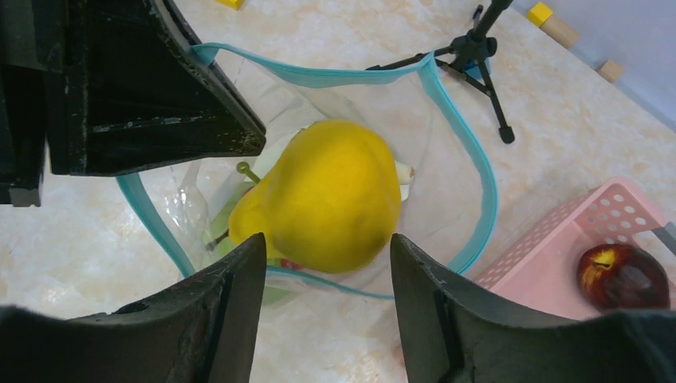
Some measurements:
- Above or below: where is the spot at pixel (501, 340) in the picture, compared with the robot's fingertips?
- In the picture, the spot at pixel (501, 340) is below the robot's fingertips.
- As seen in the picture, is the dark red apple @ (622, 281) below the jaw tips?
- Yep.
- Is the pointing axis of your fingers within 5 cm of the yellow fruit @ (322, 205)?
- Yep
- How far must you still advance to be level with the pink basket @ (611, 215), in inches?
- The pink basket @ (611, 215) is 5.3 in ahead.
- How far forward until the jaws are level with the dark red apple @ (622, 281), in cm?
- It's 6.6 cm.
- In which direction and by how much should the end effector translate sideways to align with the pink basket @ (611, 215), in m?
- 0.294 m right, more or less.
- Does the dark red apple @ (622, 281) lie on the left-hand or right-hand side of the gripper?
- The answer is right.
